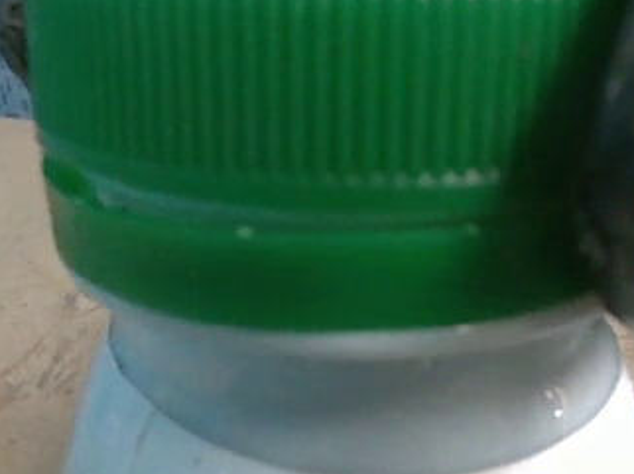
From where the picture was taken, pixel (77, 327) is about 41.5 cm away.
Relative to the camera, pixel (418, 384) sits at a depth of 4.0 cm.
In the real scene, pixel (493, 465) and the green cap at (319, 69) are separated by 2.4 cm, point to point.
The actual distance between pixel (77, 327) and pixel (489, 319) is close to 40.2 cm.
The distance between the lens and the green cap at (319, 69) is 3.4 cm.
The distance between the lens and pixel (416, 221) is 3.6 cm.
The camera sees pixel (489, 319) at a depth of 3.9 cm.
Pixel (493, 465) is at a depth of 4.2 cm.
